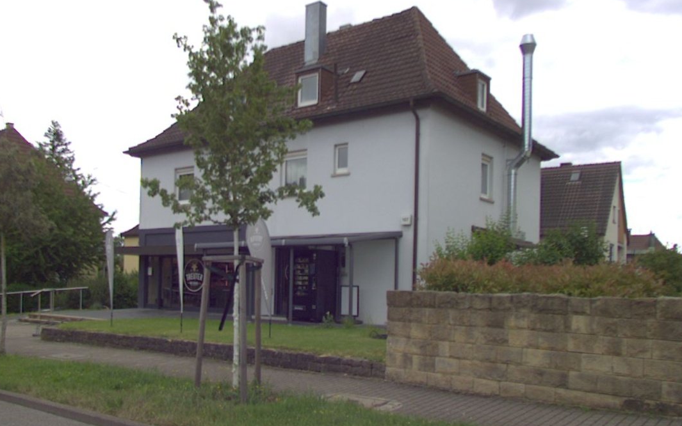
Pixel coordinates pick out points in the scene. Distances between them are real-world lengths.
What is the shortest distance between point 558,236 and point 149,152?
605 inches

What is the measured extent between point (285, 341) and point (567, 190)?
119 feet

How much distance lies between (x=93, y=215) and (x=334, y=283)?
2286 cm

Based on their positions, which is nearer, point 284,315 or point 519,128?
point 284,315

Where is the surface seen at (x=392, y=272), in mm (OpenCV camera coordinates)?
(1432, 1680, 18839)

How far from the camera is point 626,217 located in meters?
47.6

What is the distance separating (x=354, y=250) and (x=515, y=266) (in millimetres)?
8382

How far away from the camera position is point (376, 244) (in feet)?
62.9

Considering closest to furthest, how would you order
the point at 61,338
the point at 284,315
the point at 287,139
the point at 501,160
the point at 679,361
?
1. the point at 679,361
2. the point at 287,139
3. the point at 61,338
4. the point at 284,315
5. the point at 501,160

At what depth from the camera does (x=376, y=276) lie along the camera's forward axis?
19080 millimetres

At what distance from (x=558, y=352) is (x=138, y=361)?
7274 millimetres

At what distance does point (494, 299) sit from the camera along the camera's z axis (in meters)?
8.83

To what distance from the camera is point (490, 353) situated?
8792mm

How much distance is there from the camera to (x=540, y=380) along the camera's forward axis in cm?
842

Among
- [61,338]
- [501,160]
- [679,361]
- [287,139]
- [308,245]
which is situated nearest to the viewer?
[679,361]

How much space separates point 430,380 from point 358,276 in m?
10.3

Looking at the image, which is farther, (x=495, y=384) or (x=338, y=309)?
(x=338, y=309)

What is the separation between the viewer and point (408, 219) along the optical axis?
18586 millimetres

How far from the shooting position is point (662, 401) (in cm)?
769

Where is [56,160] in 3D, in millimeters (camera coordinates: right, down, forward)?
(-17277, -3212, 37327)

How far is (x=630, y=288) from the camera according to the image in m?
8.46

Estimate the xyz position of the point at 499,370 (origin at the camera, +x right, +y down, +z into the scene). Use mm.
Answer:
(2068, 2044, 8722)

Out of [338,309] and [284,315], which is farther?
[284,315]
